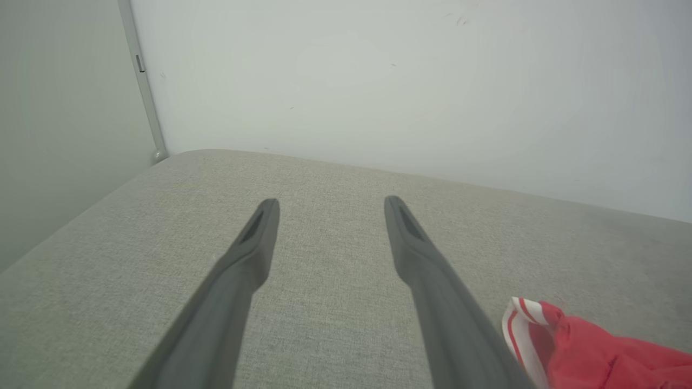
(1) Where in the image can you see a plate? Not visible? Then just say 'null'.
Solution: null
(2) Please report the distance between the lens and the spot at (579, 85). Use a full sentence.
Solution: The spot at (579, 85) is at a depth of 51.7 centimetres.
